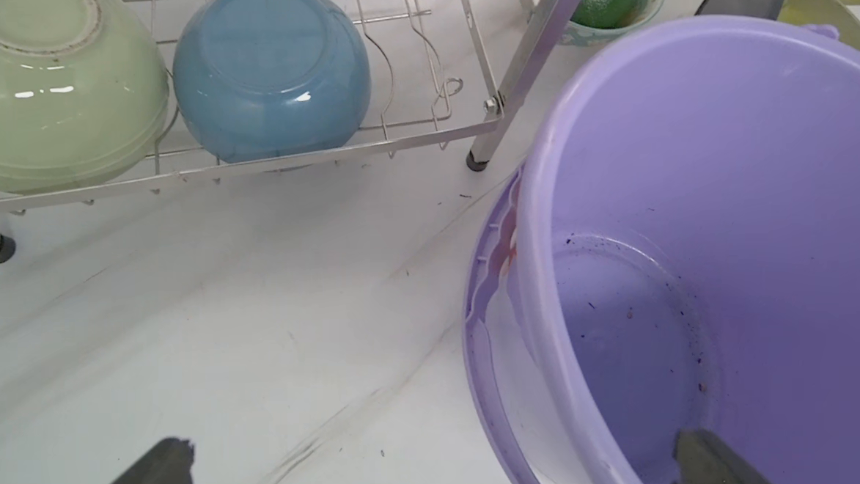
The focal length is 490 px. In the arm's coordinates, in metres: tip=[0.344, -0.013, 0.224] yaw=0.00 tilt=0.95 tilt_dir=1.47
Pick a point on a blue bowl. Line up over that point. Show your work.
Blue bowl: pixel (273, 88)
Where the gripper would land: (365, 448)
Gap right in the image ≈ -0.059 m
Gap up in the image ≈ 0.156 m
Image right, in the arm's axes = (cos(yaw), sin(yaw)) = (cos(0.00), sin(0.00)) = (1.000, 0.000)
Image up, in the arm's axes = (-sin(yaw), cos(yaw)) = (0.000, 1.000)
Move = gap right · image right + gap up · image up = -0.059 · (1.000, 0.000) + 0.156 · (0.000, 1.000) = (-0.059, 0.156) m
Target = tip + move = (0.344, -0.013) + (-0.059, 0.156) = (0.285, 0.143) m
Distance to move = √((-0.059)² + 0.156²) = 0.167 m
Lined up to begin with (within 0.02 m)? 0.167 ≥ 0.02, so no
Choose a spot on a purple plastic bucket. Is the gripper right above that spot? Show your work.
Purple plastic bucket: pixel (767, 259)
Where the gripper would land: (365, 448)
Gap right in the image ≈ 0.210 m
Gap up in the image ≈ 0.087 m
Image right, in the arm's axes = (cos(yaw), sin(yaw)) = (cos(0.00), sin(0.00)) = (1.000, 0.000)
Image up, in the arm's axes = (-sin(yaw), cos(yaw)) = (0.000, 1.000)
Move = gap right · image right + gap up · image up = 0.210 · (1.000, 0.000) + 0.087 · (0.000, 1.000) = (0.210, 0.087) m
Target = tip + move = (0.344, -0.013) + (0.210, 0.087) = (0.554, 0.074) m
Distance to move = √(0.210² + 0.087²) = 0.227 m
Lined up (within 0.02 m)? 0.227 ≥ 0.02, so no
